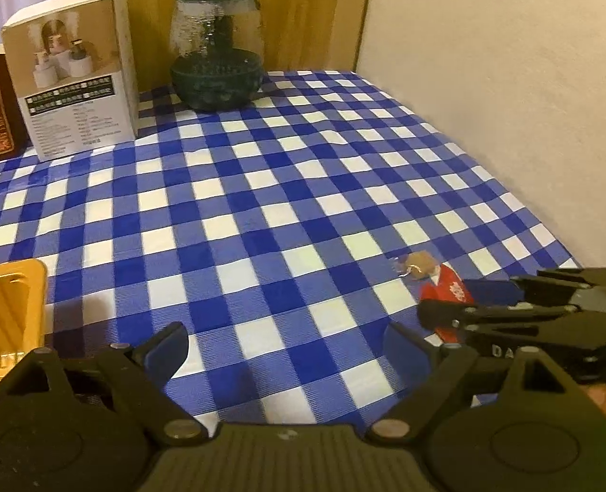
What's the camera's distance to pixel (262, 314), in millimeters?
~249mm
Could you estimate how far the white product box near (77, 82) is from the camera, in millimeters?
~302mm
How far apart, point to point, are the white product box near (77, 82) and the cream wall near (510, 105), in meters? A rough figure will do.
~0.51m
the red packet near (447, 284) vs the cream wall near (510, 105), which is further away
the cream wall
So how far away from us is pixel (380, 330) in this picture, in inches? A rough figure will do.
~10in
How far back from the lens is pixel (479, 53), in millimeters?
~377mm
